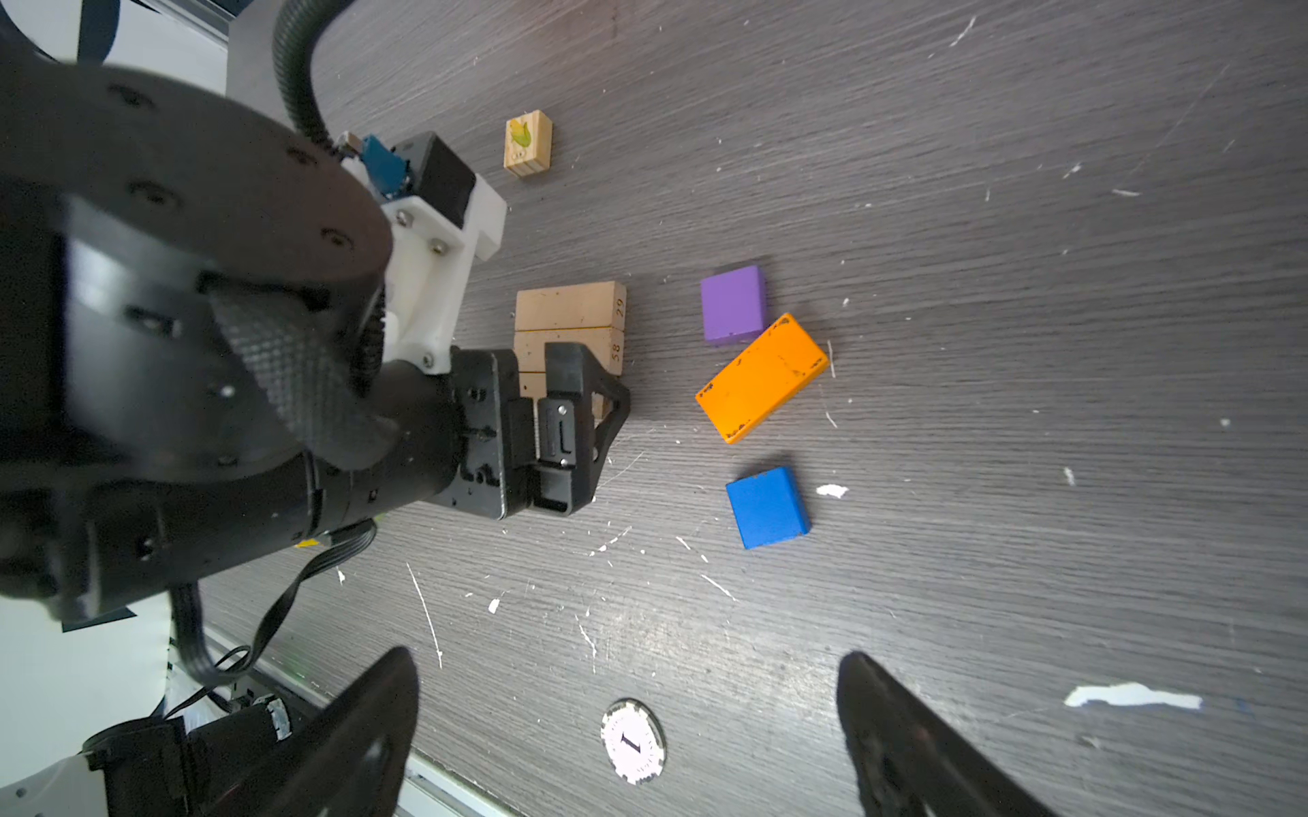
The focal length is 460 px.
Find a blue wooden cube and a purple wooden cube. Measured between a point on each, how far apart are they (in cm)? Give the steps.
Blue wooden cube: at (768, 506), depth ≈ 21.0 cm
Purple wooden cube: at (734, 303), depth ≈ 22.3 cm
Difference in the image plane ≈ 9.1 cm
Depth difference = 22.3 - 21.0 = 1.3 cm
Straight-line distance = √(difference in the image plane² + depth difference²) = √(9.1² + 1.3²) = 9.2 cm
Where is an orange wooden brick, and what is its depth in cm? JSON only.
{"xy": [764, 378], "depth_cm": 21.4}
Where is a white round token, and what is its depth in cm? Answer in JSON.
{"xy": [632, 739], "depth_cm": 25.2}
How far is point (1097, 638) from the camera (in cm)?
16.4
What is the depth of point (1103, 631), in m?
0.163
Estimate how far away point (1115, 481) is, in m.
0.164
